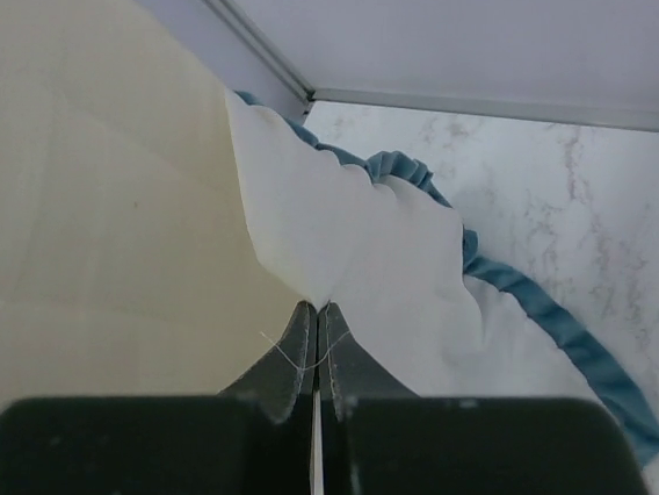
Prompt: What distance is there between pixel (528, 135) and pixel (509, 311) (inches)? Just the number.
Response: 10.4

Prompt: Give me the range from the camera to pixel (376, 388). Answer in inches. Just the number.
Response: 3.1

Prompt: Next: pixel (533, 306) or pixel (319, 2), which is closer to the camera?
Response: pixel (533, 306)

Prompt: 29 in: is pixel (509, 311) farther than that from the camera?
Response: no

